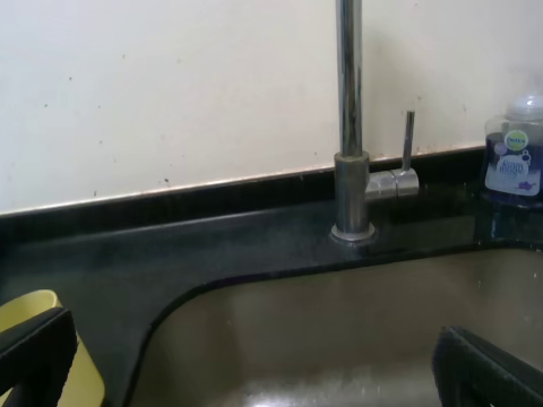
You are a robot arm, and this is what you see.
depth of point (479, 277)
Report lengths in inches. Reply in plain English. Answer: Relative to the camera, point (479, 277) sits at a depth of 16.0 in.
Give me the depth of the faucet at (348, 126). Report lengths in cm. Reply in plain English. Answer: The distance from the camera to the faucet at (348, 126) is 38.4 cm.
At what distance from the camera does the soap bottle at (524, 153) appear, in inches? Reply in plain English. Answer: In this image, the depth of the soap bottle at (524, 153) is roughly 17.1 in.
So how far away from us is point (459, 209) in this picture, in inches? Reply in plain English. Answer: From where the picture was taken, point (459, 209) is about 18.2 in away.
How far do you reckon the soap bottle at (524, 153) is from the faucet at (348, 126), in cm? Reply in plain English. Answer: Going straight from the soap bottle at (524, 153) to the faucet at (348, 126) covers 21.7 cm.
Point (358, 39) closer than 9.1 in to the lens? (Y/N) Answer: N
